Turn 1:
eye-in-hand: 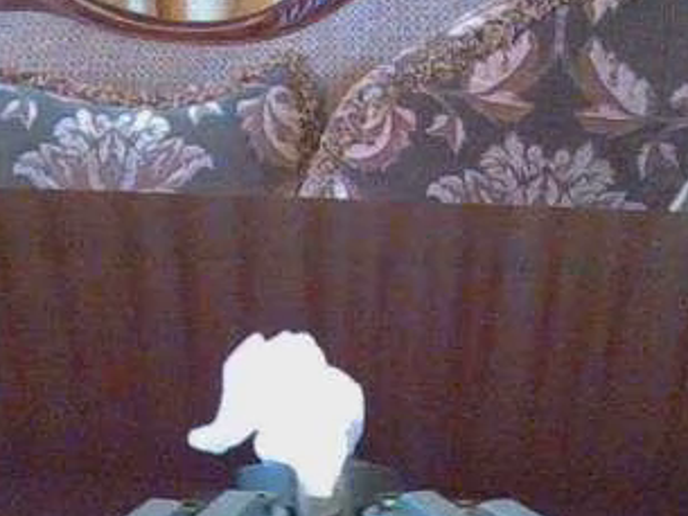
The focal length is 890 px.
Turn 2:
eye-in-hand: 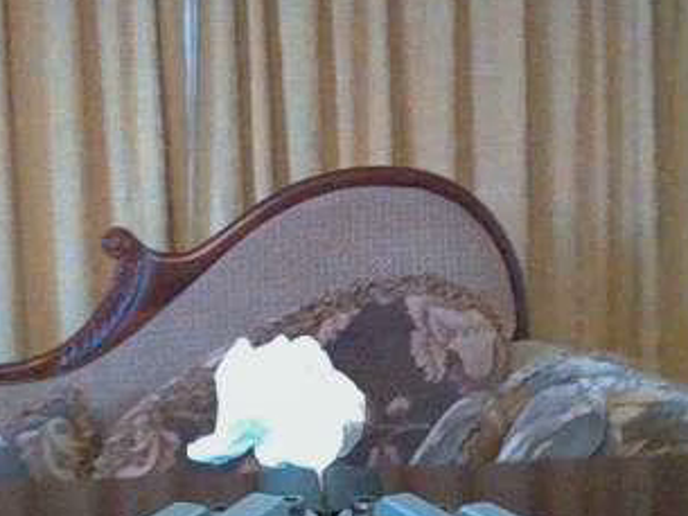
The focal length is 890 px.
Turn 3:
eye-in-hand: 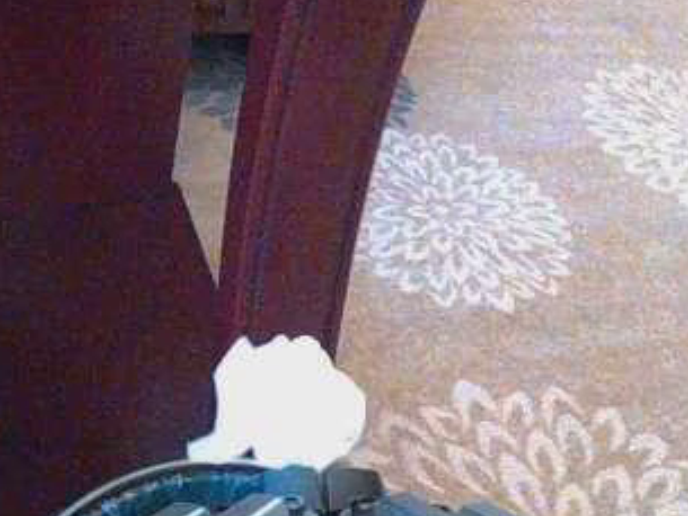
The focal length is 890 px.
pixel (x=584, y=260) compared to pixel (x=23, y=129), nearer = pixel (x=23, y=129)
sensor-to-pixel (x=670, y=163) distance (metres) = 1.29
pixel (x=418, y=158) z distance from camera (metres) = 1.16
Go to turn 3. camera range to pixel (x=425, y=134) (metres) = 1.21
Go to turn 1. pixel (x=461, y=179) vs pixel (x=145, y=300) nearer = pixel (x=145, y=300)
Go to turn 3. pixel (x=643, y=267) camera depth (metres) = 1.09
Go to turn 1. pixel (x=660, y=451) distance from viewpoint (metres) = 0.26
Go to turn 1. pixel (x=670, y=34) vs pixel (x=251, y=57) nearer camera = pixel (x=670, y=34)
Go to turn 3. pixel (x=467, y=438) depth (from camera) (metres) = 0.82
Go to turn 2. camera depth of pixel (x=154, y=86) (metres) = 2.20
